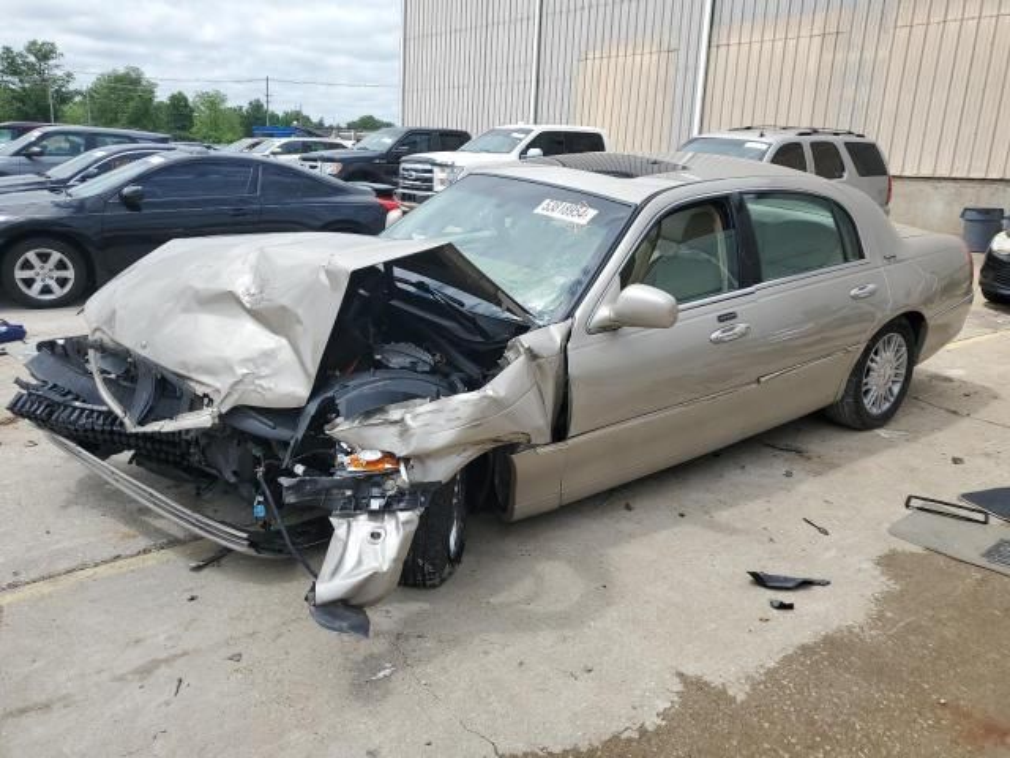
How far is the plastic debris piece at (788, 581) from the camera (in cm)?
358.4
